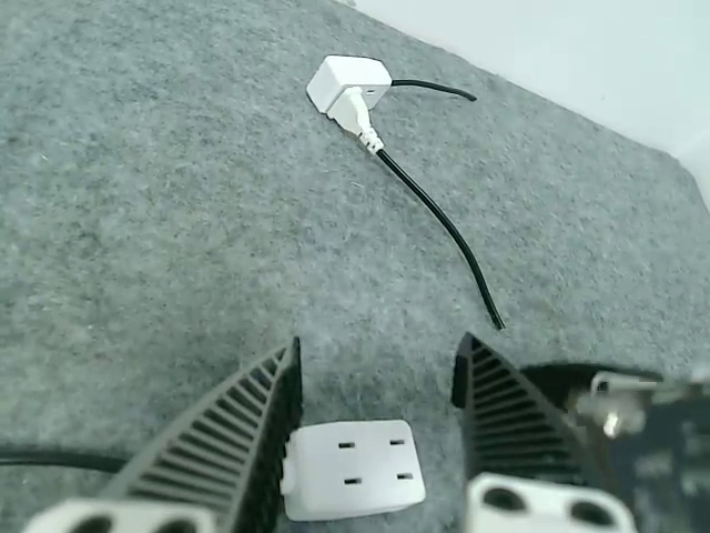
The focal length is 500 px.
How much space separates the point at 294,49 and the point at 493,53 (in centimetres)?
23.7

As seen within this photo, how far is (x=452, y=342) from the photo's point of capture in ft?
0.860

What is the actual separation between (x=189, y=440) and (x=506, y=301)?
0.252 metres

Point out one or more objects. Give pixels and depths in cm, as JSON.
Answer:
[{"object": "plug", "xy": [350, 83], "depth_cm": 29.2}, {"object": "white outlet socket", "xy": [350, 473], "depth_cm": 17.3}]

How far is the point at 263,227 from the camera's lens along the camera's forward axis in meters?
0.237

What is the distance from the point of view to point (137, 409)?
0.167 meters

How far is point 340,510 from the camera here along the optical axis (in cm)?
16.5

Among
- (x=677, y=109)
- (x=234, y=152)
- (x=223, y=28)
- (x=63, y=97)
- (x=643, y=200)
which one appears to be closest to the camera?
(x=63, y=97)

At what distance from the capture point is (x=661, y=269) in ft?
1.511

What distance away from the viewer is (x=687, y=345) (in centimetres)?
40.7

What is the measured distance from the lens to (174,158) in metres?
0.232

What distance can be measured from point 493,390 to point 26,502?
13.1 centimetres

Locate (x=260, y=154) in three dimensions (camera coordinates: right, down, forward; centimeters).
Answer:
(-4.9, -5.9, 26.3)

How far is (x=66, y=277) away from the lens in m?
0.178

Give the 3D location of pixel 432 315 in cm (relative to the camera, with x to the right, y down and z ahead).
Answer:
(4.2, 2.6, 26.5)

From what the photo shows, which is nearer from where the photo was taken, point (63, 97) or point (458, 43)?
point (63, 97)

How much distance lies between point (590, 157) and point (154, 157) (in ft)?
1.471

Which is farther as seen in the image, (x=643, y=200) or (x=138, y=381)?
(x=643, y=200)
